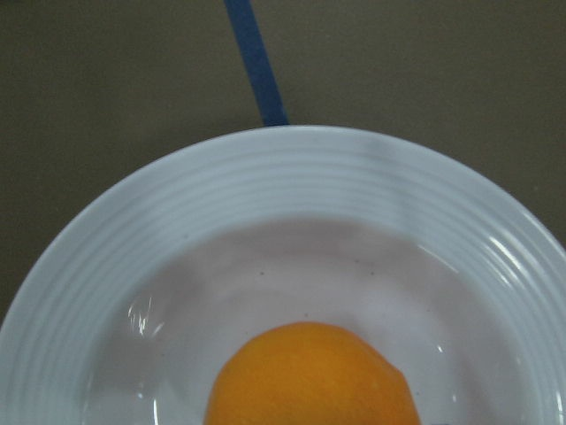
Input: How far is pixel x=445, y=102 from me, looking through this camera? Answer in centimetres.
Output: 16.6cm
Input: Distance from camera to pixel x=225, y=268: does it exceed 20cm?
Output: Nope
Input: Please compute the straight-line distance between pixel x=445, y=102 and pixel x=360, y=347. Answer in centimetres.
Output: 10.2cm
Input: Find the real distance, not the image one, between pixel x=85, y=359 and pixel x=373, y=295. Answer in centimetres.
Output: 10.5cm
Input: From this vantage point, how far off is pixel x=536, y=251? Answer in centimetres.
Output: 13.5cm
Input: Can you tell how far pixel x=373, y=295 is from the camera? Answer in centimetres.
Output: 15.8cm
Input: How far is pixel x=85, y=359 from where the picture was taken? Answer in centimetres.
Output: 13.9cm
